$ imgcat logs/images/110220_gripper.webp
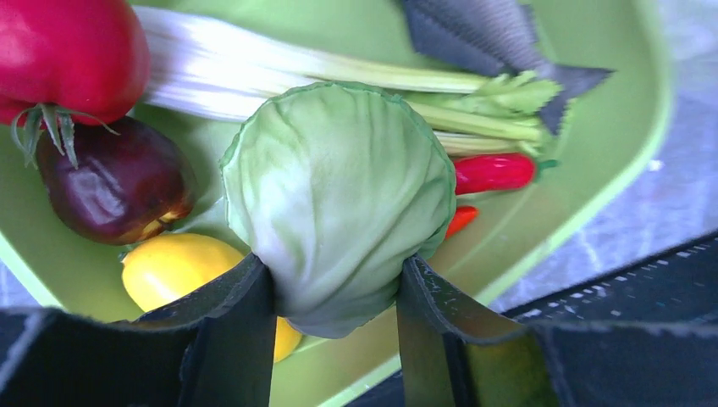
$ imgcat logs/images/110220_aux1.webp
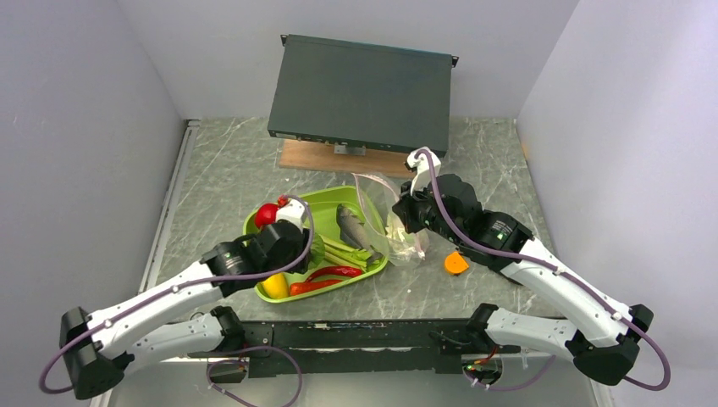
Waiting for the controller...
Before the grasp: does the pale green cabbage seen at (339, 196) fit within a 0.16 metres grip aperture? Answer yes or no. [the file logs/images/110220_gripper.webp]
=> yes
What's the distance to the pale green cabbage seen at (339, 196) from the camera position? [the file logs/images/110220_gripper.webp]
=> 0.111 metres
